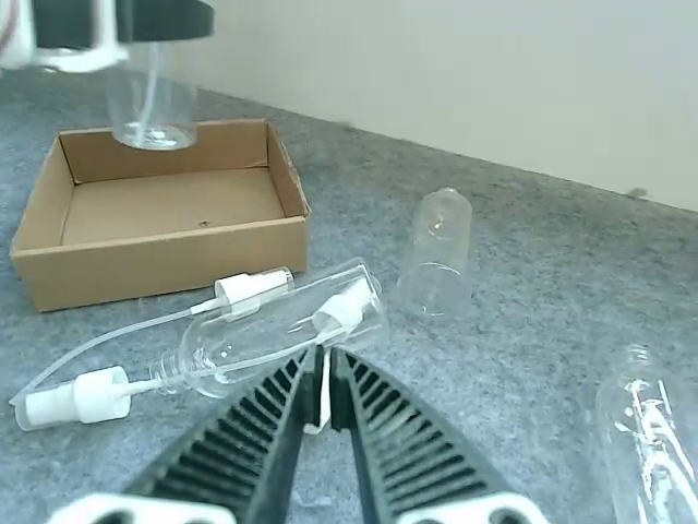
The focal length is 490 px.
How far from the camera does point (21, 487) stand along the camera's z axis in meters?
0.196

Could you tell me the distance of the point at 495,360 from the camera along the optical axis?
0.261 meters

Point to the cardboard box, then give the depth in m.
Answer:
[163,257], 0.268 m

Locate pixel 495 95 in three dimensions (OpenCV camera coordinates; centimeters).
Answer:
(11.1, -13.9, 41.0)

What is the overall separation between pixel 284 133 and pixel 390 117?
0.335 feet

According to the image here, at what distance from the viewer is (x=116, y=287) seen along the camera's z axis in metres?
0.272

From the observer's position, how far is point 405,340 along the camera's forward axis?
0.883 ft

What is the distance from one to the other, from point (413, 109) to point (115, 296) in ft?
0.979

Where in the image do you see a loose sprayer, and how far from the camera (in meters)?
(252, 289), 0.268 meters

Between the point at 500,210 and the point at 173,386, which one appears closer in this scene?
the point at 173,386

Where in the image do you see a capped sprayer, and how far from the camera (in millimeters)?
(73,399), 212 millimeters

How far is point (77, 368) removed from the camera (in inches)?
9.59

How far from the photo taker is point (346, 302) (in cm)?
26.3

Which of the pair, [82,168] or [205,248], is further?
[82,168]

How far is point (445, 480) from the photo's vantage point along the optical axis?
83mm

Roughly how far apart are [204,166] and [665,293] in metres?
0.342

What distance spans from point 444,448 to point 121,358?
0.687 ft

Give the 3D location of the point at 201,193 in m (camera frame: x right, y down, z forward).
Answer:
(-0.121, -0.052, 0.370)

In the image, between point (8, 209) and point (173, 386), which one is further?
point (8, 209)

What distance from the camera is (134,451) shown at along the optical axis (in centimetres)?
21.1
